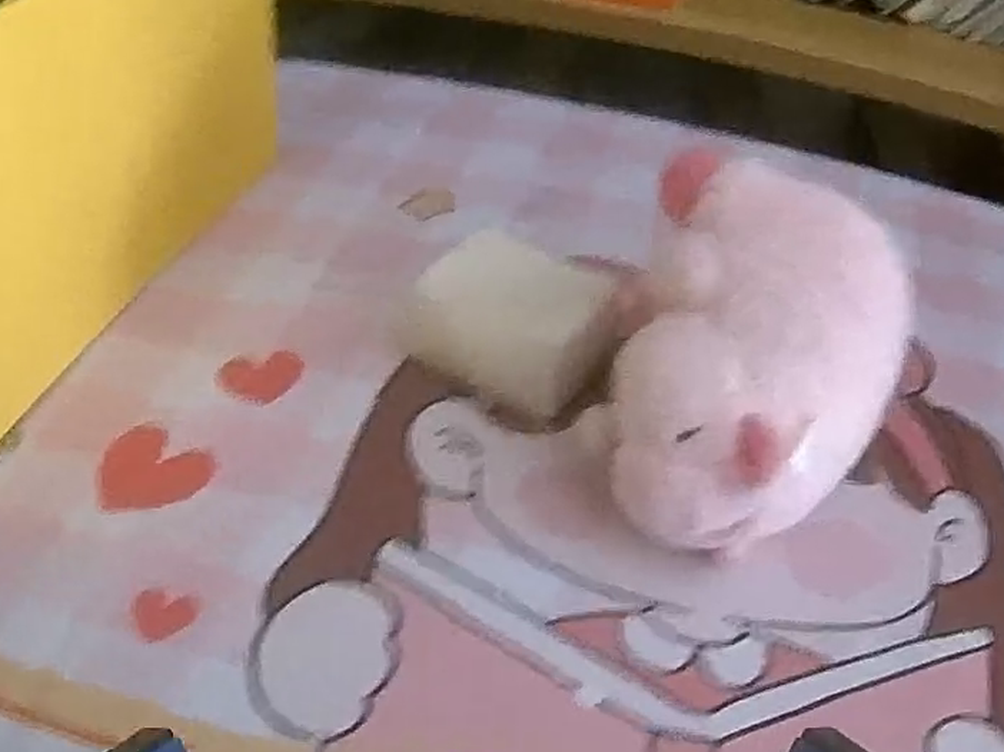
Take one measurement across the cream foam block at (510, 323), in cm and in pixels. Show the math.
Physical span ~ 4.8 cm
Opposite edges: (481, 396), (540, 250)
Span in the image = sqrt((540 - 481)**2 + (396 - 250)**2) = 157 px
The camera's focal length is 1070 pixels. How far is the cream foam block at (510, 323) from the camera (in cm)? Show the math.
Depth = focal length * physical span / span in the image = 1070 * 4.8 / 157 = 32.7 cm
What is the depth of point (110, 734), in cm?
23.3
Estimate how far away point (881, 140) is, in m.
0.597
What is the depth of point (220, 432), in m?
0.302
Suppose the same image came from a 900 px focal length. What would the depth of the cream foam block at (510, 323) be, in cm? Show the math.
Depth = focal length * physical span / span in the image = 900 * 4.8 / 157 = 27.5 cm
